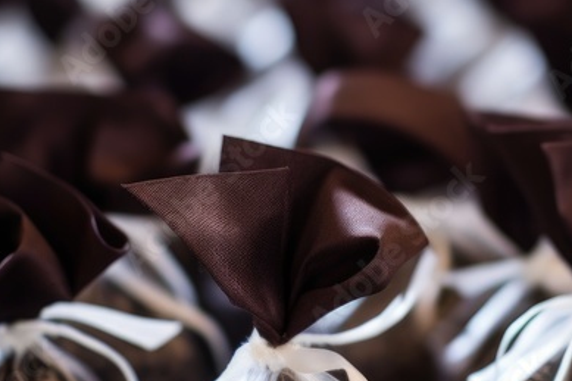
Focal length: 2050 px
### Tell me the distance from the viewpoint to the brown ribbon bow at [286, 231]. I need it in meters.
0.43 metres

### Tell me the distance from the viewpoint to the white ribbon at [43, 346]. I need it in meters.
0.47 metres

